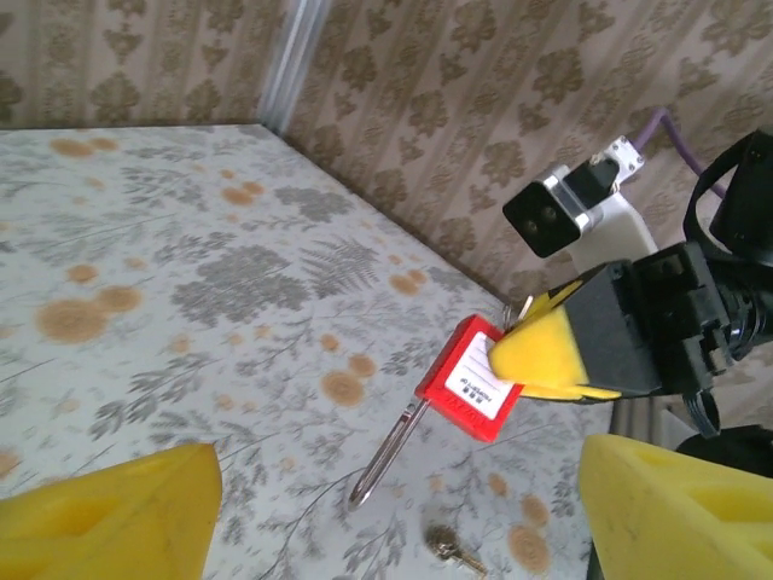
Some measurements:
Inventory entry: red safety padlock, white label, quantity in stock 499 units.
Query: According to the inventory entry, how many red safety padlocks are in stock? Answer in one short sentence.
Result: There are 499 units in stock.
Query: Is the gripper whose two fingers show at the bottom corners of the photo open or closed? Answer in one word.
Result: Open
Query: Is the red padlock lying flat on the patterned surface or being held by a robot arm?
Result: The red padlock is being held by a robot arm.
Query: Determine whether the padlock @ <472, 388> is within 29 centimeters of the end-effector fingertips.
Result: yes
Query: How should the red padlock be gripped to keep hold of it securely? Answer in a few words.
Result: Firmly by its red body.
